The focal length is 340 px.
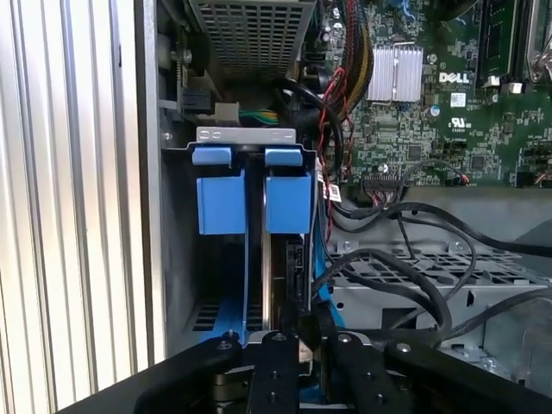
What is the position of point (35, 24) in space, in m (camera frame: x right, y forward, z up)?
(-0.199, 0.280, 0.155)

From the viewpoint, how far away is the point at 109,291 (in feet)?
1.032

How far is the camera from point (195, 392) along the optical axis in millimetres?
94

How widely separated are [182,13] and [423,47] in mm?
215

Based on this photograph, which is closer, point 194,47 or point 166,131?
point 166,131

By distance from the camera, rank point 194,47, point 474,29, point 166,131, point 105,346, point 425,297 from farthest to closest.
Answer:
point 105,346 → point 474,29 → point 425,297 → point 194,47 → point 166,131

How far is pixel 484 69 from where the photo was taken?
27.8 centimetres

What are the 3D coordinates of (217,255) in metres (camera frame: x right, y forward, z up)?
(-0.051, 0.302, -0.039)

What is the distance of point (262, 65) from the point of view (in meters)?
0.227

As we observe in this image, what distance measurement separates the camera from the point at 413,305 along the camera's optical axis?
22.6cm

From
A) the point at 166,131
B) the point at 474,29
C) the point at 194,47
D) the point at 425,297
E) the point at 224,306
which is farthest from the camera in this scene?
the point at 474,29

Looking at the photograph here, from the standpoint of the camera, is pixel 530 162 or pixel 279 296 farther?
pixel 530 162

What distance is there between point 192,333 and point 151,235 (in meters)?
0.085

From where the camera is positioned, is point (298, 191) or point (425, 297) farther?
point (425, 297)

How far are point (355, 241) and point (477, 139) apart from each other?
138 millimetres

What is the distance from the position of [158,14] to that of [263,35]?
5.8 centimetres

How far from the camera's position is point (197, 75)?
174mm

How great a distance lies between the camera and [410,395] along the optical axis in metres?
0.093

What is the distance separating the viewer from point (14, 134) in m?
0.290

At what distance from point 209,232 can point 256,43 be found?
10.8 centimetres

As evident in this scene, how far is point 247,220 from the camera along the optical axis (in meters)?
0.160

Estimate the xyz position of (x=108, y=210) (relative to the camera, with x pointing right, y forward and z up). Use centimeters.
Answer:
(-15.1, 30.7, 0.1)

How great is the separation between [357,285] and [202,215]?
12.2 cm
